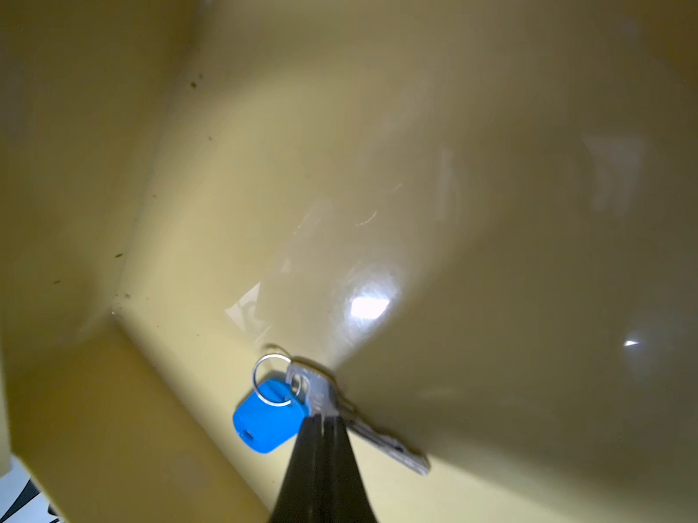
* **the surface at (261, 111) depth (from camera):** 69mm.
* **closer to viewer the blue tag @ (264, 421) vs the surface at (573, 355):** The surface at (573, 355).
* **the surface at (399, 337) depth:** 79mm.
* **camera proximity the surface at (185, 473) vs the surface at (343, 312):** The surface at (343, 312).
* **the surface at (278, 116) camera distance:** 68mm.
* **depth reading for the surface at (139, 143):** 78mm.
